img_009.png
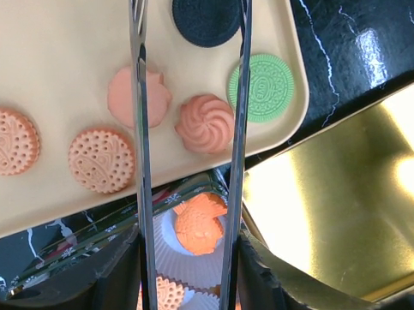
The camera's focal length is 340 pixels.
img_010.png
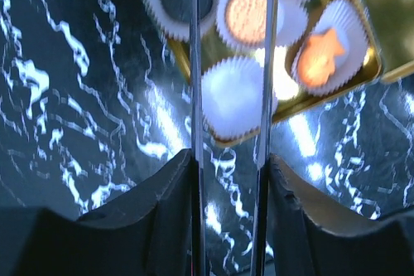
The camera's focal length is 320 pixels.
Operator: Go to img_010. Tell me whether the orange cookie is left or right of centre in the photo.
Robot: right
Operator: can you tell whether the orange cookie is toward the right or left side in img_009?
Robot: left
